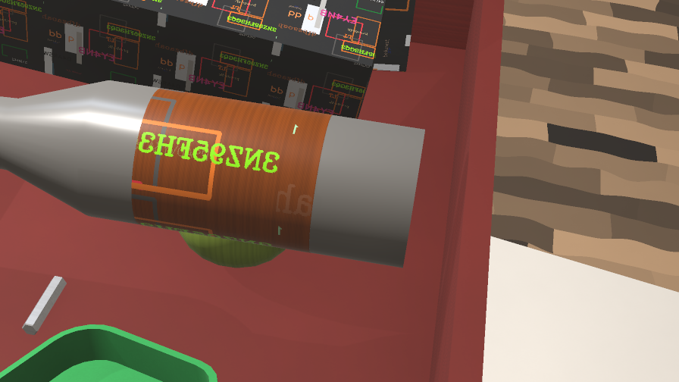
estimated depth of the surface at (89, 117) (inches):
17.3
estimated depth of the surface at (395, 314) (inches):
21.1
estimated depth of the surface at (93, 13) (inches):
19.0
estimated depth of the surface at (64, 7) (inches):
19.0
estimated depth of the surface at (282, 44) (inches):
18.9
